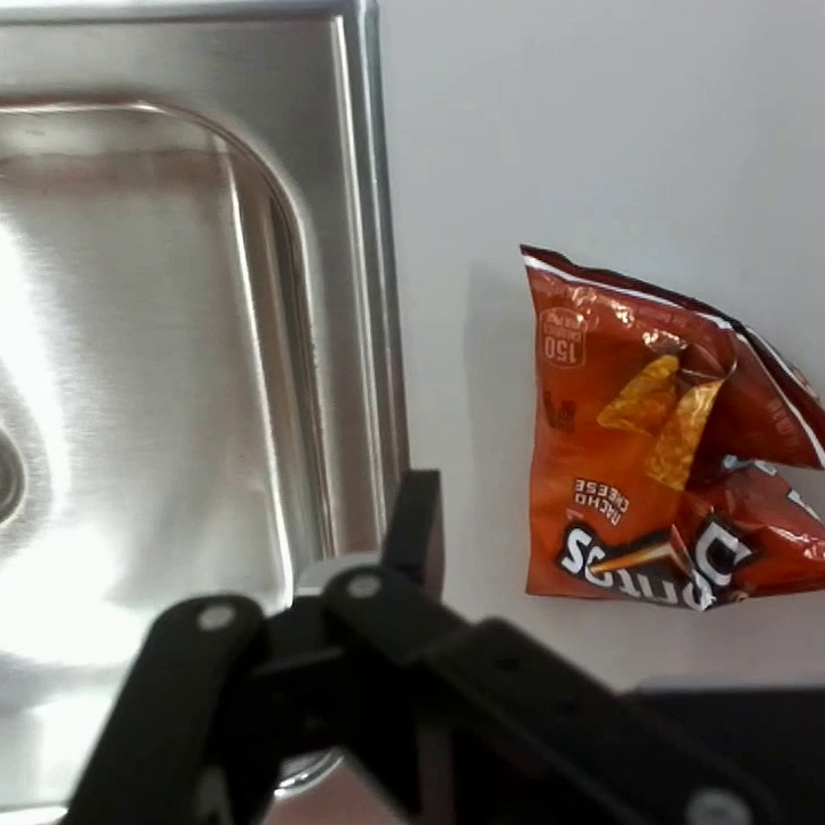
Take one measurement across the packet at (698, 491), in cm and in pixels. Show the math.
Real size ≈ 10.7 cm
Endpoints: (695, 300), (700, 611)
Size in pixels = √((700 - 695)² + (611 - 300)²) = 311 px
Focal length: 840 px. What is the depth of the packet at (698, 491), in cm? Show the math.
Depth = focal length · real size / size in pixels = 840 · 10.7 / 311 = 28.9 cm
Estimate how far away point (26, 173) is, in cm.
37.2
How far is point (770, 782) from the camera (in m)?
0.08
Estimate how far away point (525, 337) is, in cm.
33.4
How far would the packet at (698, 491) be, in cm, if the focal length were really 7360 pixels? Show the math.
Depth = focal length · real size / size in pixels = 7360 · 10.7 / 311 = 253.2 cm
